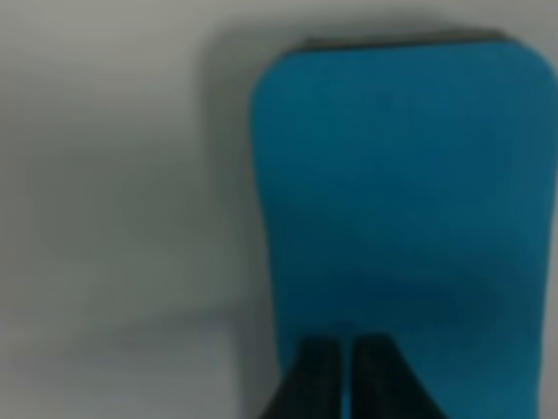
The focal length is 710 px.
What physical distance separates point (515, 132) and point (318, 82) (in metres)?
0.03

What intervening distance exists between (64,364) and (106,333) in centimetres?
1.1

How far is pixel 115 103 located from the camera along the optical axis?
11.9 cm

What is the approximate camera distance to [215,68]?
0.12 m

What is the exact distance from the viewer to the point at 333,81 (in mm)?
101

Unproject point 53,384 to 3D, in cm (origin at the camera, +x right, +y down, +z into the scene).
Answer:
(-4.4, 3.4, 13.9)

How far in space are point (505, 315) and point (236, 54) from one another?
5.9cm

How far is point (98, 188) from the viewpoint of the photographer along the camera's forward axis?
124 millimetres

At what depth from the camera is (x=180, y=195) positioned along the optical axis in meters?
0.12

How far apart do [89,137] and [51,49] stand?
0.01 m

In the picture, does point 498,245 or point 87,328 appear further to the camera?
point 87,328

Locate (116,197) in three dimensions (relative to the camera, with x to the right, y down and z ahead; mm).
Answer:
(-28, -2, 125)

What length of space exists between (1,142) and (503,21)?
84 millimetres

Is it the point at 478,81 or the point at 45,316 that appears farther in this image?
the point at 45,316

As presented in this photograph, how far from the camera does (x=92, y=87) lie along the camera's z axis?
0.12 meters

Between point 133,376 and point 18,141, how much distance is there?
0.05m

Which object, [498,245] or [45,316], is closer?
[498,245]

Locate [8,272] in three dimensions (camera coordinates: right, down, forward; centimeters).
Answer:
(-4.9, 1.2, 13.1)

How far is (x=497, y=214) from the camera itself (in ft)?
0.35

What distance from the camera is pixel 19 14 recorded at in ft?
0.38

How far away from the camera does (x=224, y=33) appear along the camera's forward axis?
0.371 ft
